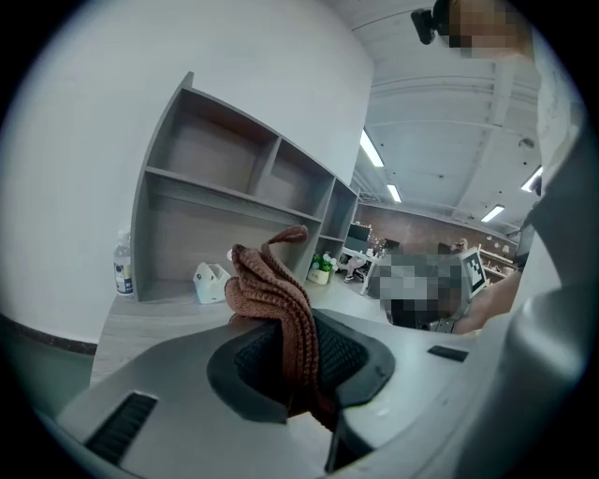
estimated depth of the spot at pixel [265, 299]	0.09 m
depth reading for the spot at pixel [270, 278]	0.09 m
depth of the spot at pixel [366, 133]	1.64 m
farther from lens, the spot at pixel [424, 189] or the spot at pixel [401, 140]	The spot at pixel [424, 189]
